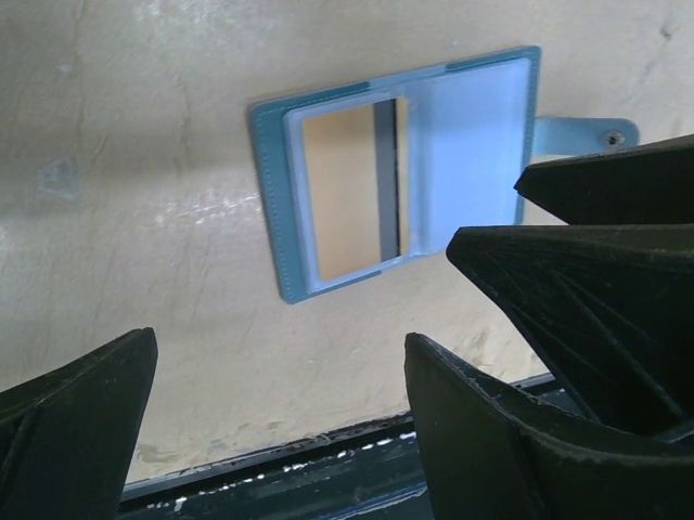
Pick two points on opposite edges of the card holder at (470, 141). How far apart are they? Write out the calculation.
Physical size ≈ 19.7 cm
Edge pixels: (264, 205), (636, 127)
Apparent size = sqrt((636 - 264)^2 + (205 - 127)^2) = 380 px
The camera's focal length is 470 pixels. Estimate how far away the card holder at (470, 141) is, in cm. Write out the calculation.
Distance = focal length * physical size / apparent size = 470 * 19.7 / 380 = 24.4 cm
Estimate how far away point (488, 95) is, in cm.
24.0
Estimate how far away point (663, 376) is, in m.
0.123
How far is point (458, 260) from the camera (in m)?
0.161
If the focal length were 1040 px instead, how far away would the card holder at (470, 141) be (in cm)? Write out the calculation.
Distance = focal length * physical size / apparent size = 1040 * 19.7 / 380 = 53.9 cm
